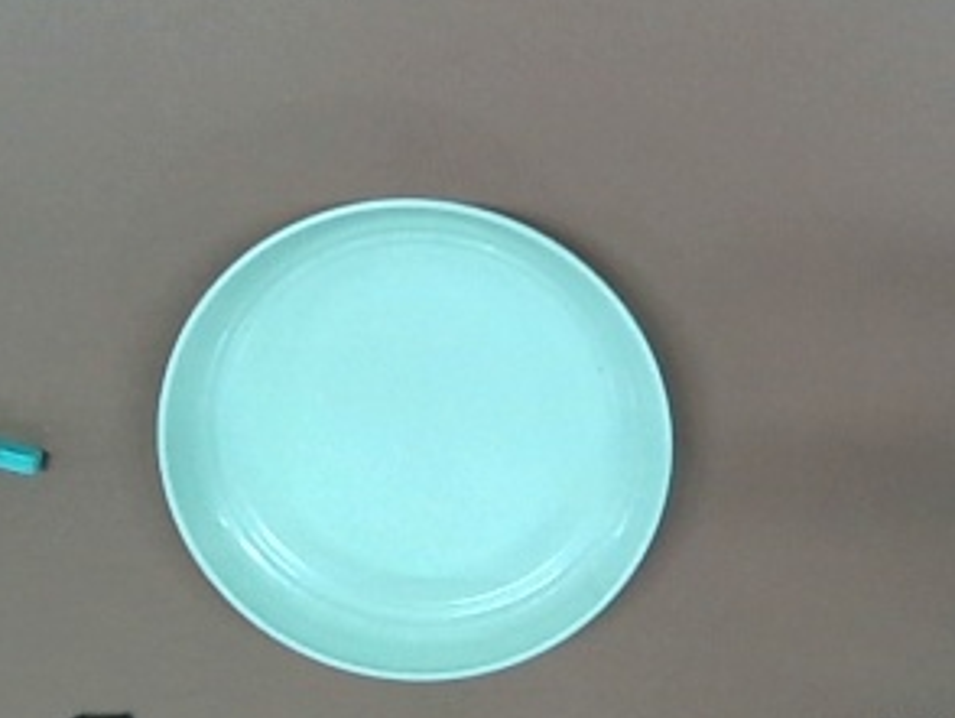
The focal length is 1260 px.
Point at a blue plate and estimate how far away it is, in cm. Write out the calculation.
Location: (417, 427)
Edge pixels: (160, 438), (670, 438)
Size in pixels = 670 - 160 = 510 px
Actual size ≈ 19.7 cm
Distance = focal length * actual size / size in pixels = 1260 * 19.7 / 510 = 48.7 cm
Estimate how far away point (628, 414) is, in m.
0.494
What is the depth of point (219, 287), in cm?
46.7
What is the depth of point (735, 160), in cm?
48.5
